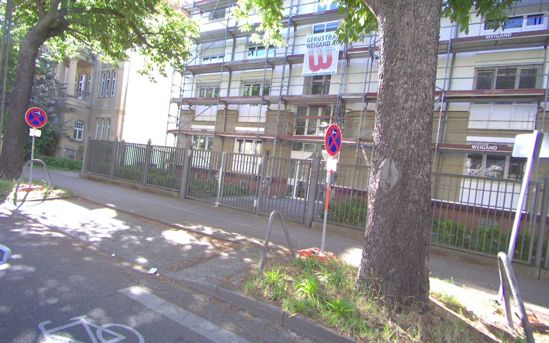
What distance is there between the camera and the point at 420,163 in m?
3.16

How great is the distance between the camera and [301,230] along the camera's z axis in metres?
7.96

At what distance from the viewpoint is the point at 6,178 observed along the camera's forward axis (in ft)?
30.2

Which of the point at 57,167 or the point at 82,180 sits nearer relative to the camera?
the point at 82,180

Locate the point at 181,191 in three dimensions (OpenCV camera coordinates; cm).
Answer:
(-371, 46, 1114)

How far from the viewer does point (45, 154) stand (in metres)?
23.9

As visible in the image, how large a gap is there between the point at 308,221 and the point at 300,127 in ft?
22.2

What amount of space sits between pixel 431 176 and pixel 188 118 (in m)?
18.3

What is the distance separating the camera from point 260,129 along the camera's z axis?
649 inches

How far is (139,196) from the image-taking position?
34.8ft

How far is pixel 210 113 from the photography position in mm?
18809

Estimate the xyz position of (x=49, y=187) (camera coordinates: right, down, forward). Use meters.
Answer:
(-7.72, 0.26, 9.62)

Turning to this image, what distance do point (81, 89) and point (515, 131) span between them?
34.9 meters

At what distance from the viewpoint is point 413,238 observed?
3.16m

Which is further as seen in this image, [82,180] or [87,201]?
[82,180]

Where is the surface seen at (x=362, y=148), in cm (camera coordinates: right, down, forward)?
(390, -132, 1272)

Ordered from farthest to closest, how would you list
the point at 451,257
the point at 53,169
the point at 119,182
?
the point at 53,169 > the point at 119,182 > the point at 451,257

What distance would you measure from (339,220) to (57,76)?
28.9m

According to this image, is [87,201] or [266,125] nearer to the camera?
[87,201]

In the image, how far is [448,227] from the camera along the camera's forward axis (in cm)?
719

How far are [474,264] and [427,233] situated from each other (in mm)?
4377

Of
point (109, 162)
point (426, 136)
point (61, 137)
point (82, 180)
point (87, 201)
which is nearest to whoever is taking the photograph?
point (426, 136)

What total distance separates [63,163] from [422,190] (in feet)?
75.4
